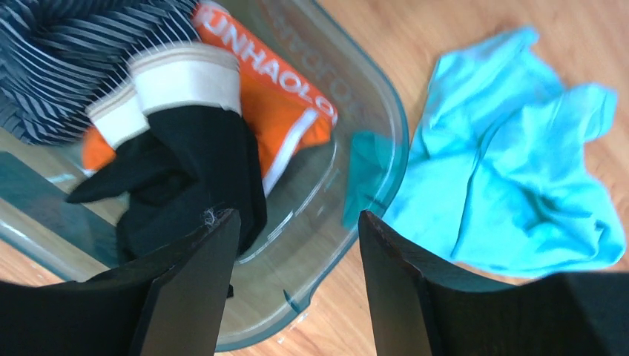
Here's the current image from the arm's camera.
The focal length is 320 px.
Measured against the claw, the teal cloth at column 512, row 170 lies right.
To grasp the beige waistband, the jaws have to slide left.
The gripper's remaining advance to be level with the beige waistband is 78 millimeters.
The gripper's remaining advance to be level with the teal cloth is 120 millimeters.
